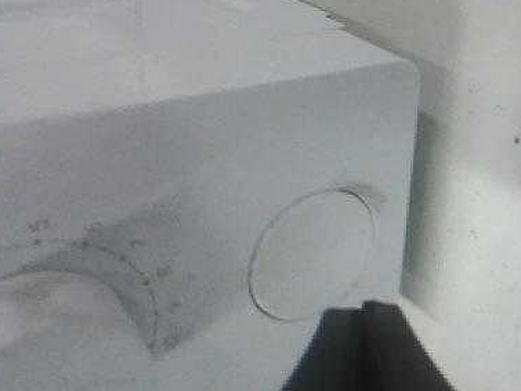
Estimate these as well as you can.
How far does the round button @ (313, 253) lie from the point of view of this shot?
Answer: Approx. 16.2cm.
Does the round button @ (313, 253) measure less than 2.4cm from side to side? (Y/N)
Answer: N.
